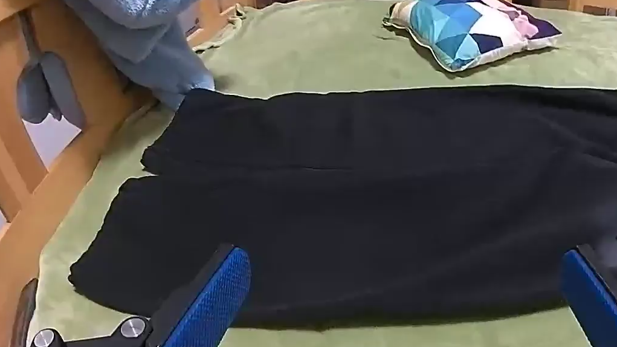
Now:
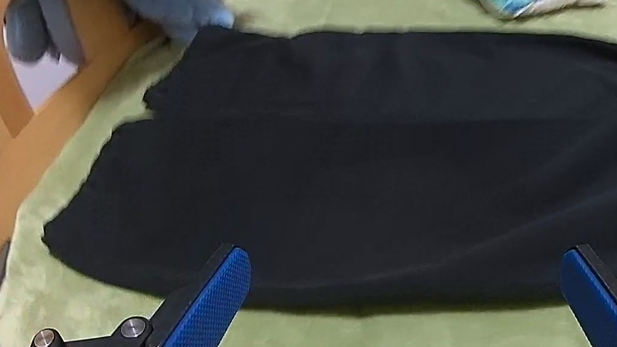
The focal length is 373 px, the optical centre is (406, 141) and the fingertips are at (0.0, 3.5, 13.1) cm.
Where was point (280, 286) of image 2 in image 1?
[267, 307]
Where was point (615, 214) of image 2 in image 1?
[528, 247]
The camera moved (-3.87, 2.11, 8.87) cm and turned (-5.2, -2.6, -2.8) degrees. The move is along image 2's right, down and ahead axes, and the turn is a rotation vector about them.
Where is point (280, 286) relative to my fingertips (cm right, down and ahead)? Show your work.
Same point in image 1: (267, 307)
Lens distortion: too large to triangulate
Depth by eye ~ 23.3 cm
Right of the camera ~ -8.6 cm
Down from the camera ~ 9.9 cm
Offset = (right, down, depth) - fingertips = (-8.6, 9.9, 23.3) - (0.0, 3.5, 13.1) = (-8.6, 6.4, 10.2) cm
Between the fingers? no
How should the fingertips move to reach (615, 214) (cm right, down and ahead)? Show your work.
Same point in image 1: (528, 247)
Lens distortion: too large to triangulate
Depth by eye ~ 27.9 cm
Right of the camera ~ 17.9 cm
Down from the camera ~ 6.2 cm
Offset = (right, down, depth) - fingertips = (17.9, 6.2, 27.9) - (0.0, 3.5, 13.1) = (17.9, 2.7, 14.8) cm
Between the fingers? no
